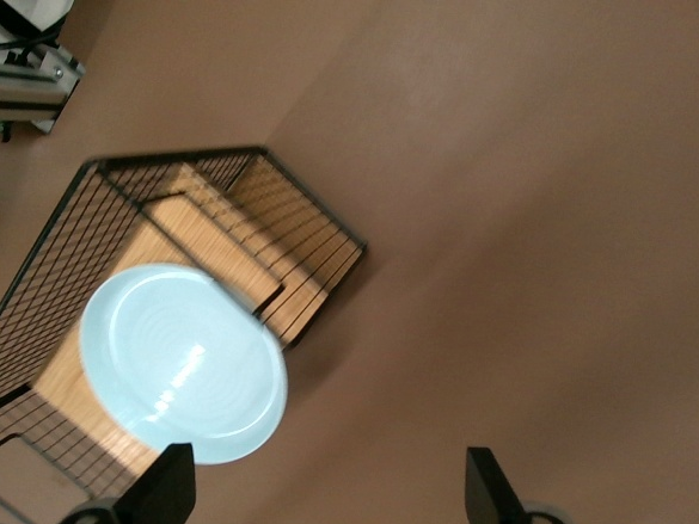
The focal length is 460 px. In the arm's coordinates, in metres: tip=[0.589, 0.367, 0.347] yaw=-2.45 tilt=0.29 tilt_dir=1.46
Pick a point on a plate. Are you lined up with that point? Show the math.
Plate: at (179, 363)
Where the gripper would land: (421, 242)
Offset right in the image ≈ -0.192 m
Offset up in the image ≈ -0.077 m
Image right, in the arm's axes = (cos(yaw), sin(yaw)) = (cos(-2.45), sin(-2.45)) = (-0.770, -0.638)
Image up, in the arm's axes = (-sin(yaw), cos(yaw)) = (0.638, -0.770)
Move = offset right * image right + offset up * image up = -0.192 * (-0.770, -0.638) + (-0.077) * (0.638, -0.770) = (0.099, 0.182) m
Goal = tip + move = (0.589, 0.367) + (0.099, 0.182) = (0.688, 0.549) m
Length of the move = sqrt(0.099^2 + 0.182^2) = 0.207 m
Lined up (within 0.02 m)? 0.207 >= 0.02, so no
